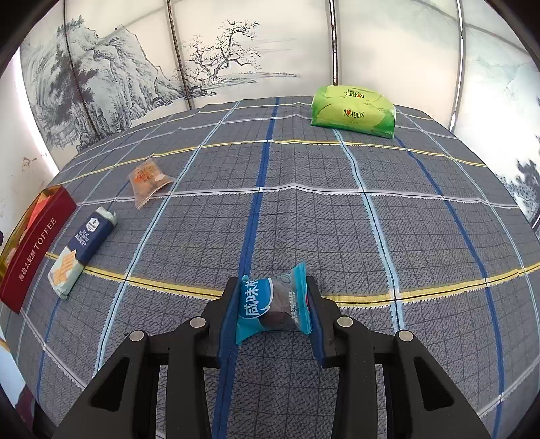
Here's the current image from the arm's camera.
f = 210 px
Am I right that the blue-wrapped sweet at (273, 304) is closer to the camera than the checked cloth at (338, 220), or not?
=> Yes.
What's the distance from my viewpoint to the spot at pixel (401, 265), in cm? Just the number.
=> 13.0
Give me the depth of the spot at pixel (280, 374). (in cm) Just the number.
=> 9.5
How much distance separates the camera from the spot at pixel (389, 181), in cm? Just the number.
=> 19.6
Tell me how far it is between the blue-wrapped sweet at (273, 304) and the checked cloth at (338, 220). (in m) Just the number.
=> 0.097
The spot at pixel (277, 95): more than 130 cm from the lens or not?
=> No.
